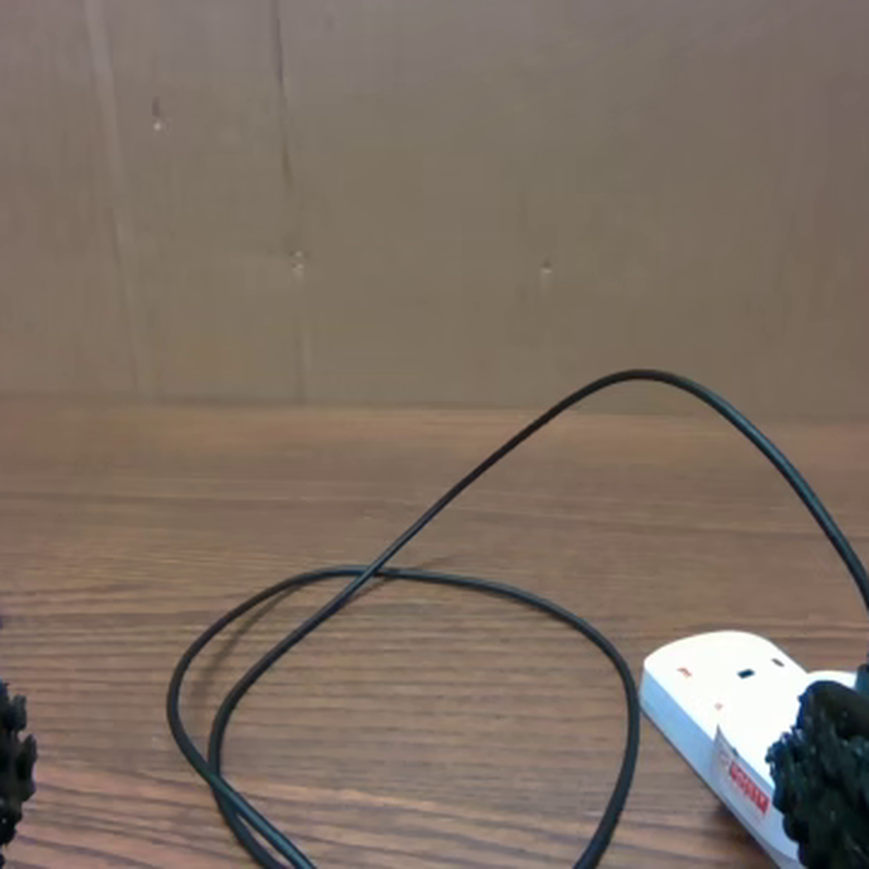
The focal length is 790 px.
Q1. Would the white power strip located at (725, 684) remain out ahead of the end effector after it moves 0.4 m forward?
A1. no

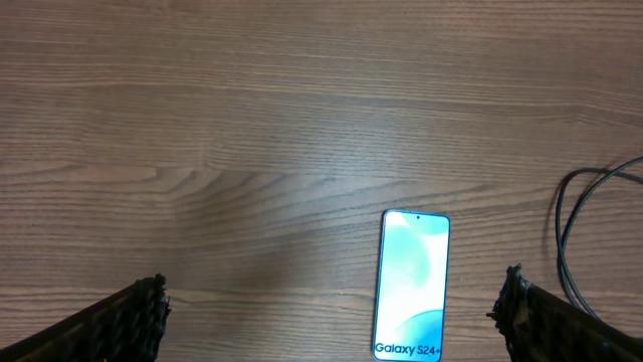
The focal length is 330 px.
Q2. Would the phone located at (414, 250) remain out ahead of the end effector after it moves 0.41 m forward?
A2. no

